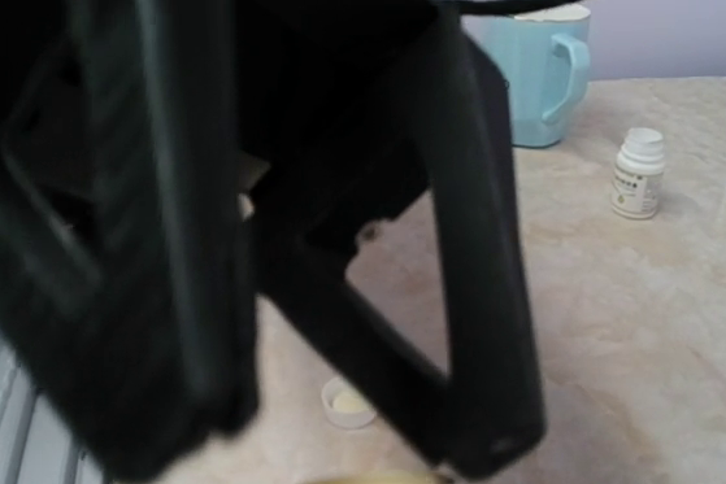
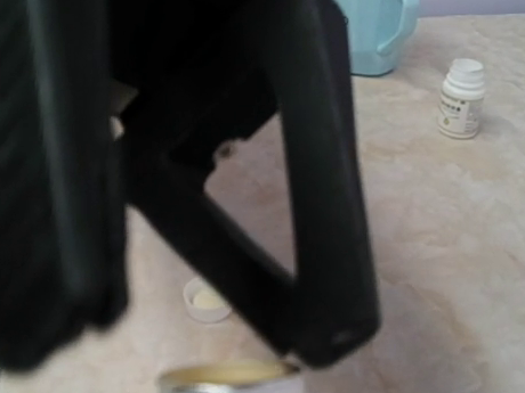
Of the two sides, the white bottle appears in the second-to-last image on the right.
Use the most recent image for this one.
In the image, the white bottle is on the right.
